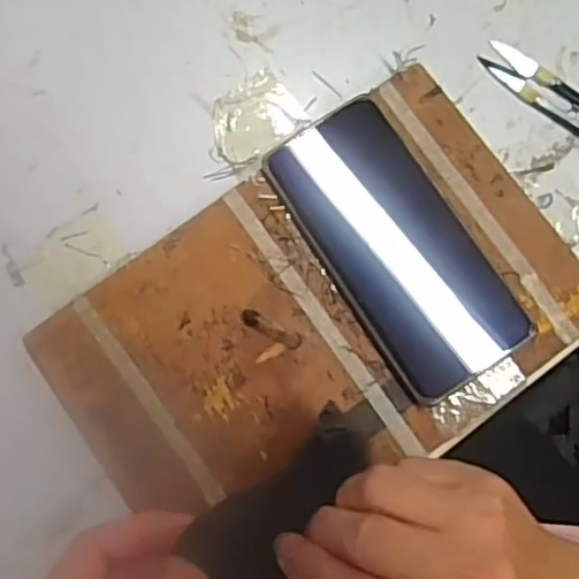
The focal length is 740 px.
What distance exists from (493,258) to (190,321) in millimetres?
169

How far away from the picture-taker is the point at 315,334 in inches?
16.00

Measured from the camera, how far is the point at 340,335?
1.333ft

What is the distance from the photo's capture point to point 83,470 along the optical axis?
0.414m

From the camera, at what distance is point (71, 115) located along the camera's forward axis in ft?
1.420

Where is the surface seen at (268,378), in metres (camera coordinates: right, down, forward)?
(-0.011, 0.046, 0.405)

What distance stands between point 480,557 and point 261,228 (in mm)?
210

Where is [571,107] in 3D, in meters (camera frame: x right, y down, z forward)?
(0.166, -0.107, 0.424)

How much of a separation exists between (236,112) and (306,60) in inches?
2.10

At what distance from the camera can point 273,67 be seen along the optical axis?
43.2 cm

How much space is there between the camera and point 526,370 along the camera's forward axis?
1.328 feet

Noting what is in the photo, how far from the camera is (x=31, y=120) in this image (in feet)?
1.418

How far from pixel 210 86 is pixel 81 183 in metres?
0.095

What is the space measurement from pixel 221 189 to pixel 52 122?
111mm

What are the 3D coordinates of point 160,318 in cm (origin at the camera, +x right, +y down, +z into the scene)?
(-7.0, 1.5, 40.6)

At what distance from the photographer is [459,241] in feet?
1.343

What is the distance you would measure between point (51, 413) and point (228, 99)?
20.3cm

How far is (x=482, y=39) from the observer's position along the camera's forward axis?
1.416 feet
